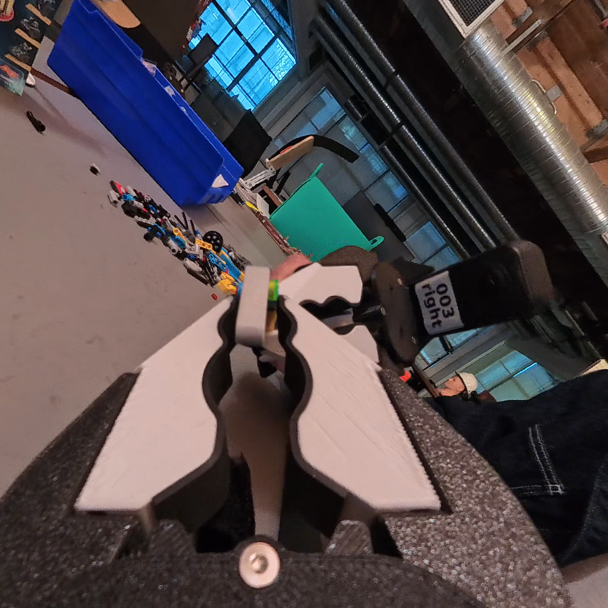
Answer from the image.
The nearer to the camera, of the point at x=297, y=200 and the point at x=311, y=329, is the point at x=311, y=329.
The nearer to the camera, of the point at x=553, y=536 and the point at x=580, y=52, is the point at x=553, y=536.
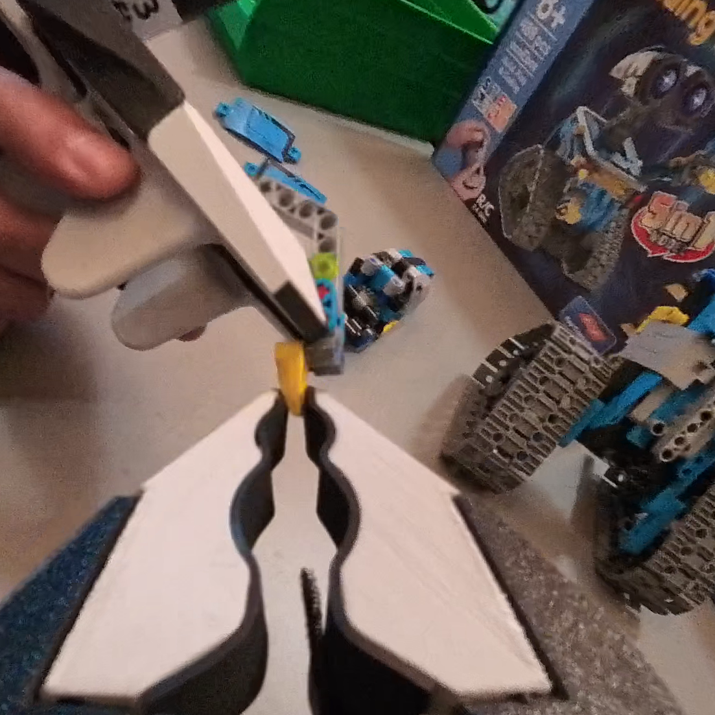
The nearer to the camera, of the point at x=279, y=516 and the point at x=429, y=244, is the point at x=279, y=516.
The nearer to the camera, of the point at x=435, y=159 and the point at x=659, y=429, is the point at x=659, y=429.
